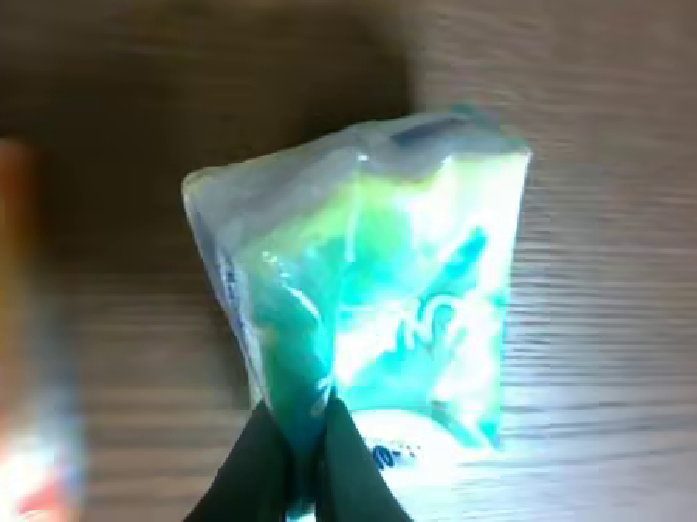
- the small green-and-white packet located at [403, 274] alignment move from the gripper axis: right by 1.8 cm and up by 3.0 cm
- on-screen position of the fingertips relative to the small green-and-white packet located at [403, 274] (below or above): below
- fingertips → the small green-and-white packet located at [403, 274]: 3.5 cm
